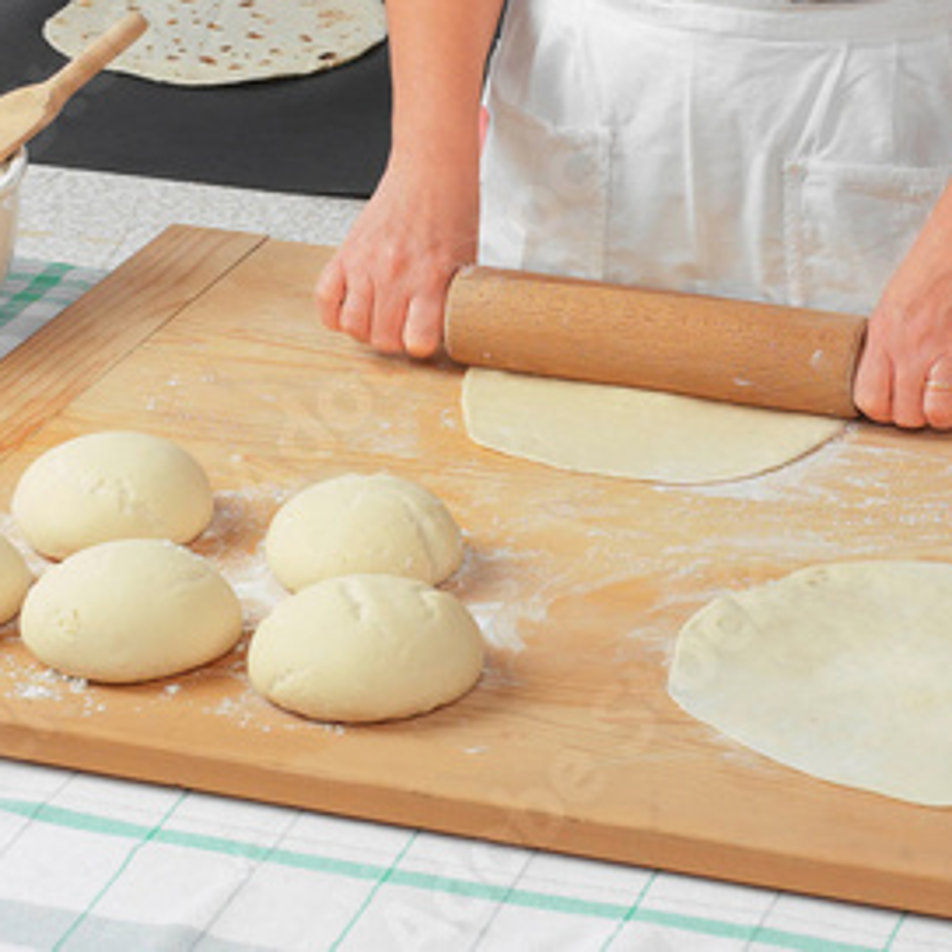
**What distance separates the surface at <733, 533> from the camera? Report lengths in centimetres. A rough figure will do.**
145 cm or so.

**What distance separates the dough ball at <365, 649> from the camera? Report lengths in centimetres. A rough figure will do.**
131 cm or so.

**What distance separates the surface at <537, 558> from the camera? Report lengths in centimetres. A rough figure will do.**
143 cm or so.

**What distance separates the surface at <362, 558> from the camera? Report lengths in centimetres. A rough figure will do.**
139 cm or so.

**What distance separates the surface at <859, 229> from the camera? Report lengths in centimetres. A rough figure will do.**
172 cm or so.

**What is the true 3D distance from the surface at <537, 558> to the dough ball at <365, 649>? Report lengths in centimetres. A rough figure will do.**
I get 14 cm.

